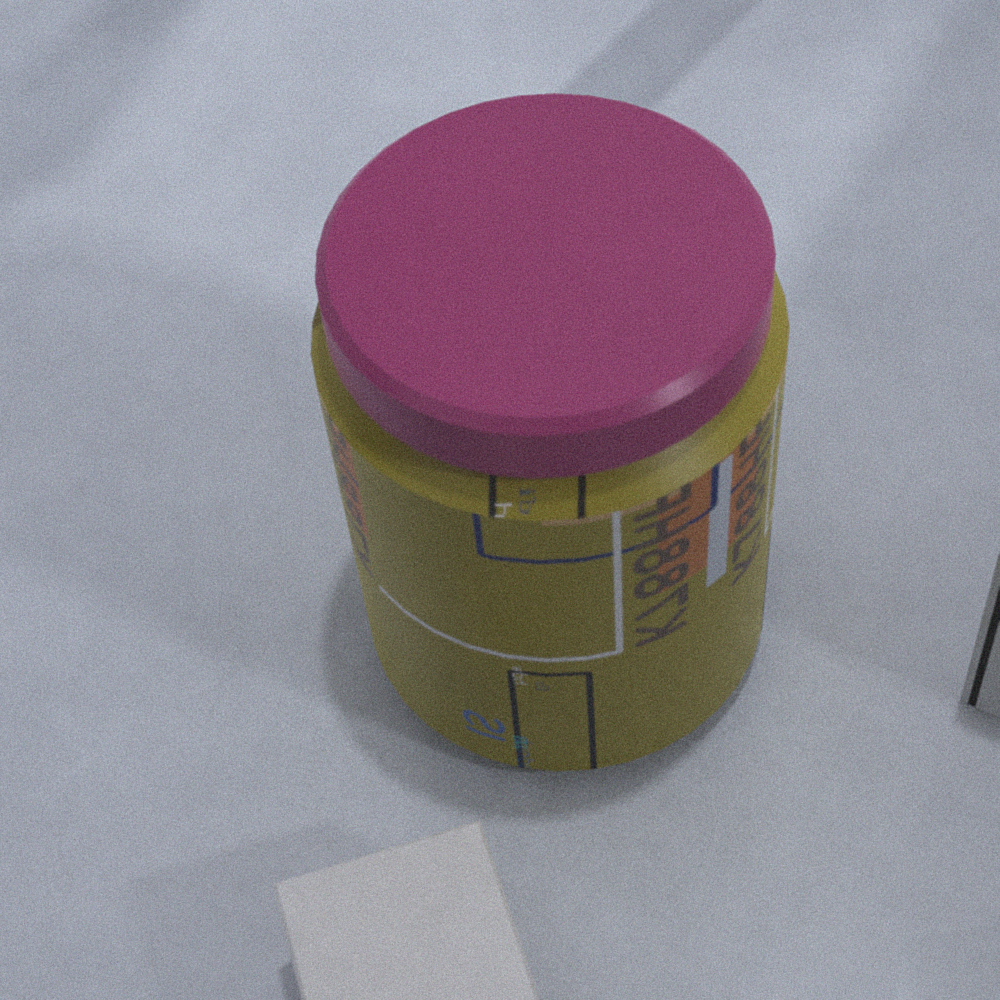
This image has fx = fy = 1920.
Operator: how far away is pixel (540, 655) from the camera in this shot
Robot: Roughly 339 millimeters from the viewpoint.
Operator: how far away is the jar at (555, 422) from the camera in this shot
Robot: Roughly 292 millimeters from the viewpoint.
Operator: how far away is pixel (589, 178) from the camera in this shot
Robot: Roughly 321 millimeters from the viewpoint.
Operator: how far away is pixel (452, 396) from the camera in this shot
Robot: Roughly 296 millimeters from the viewpoint.
